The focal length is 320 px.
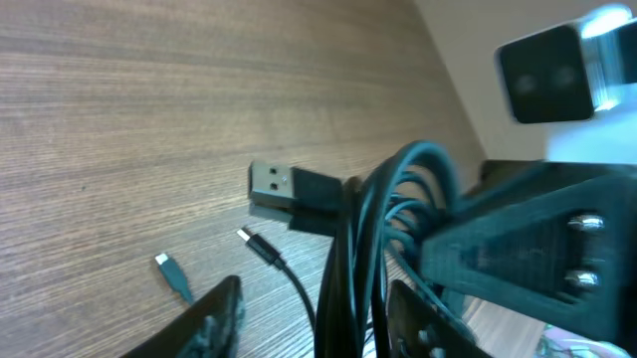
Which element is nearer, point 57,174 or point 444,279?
point 444,279

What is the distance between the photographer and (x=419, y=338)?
6.7 centimetres

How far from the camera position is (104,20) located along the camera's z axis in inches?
11.04

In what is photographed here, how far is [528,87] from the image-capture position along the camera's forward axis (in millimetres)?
149

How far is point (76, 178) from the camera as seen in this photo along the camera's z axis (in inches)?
9.01

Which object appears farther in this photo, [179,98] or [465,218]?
[179,98]

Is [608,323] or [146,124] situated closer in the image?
[608,323]

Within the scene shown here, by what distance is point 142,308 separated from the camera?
0.23 m

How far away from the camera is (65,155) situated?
229mm

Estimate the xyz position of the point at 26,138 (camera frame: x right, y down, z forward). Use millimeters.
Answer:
(-201, -28, 219)

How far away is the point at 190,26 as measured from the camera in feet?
1.11

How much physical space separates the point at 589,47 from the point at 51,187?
1.014ft

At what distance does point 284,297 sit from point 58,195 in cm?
19.5

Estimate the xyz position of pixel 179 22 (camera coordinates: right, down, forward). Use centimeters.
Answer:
(-14.4, -16.3, 33.0)

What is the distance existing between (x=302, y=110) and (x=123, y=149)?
208 mm

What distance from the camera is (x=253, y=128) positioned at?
13.56 inches

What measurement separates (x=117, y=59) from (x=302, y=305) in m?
0.28

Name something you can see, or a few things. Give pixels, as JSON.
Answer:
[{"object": "USB-A plug", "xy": [274, 184]}]
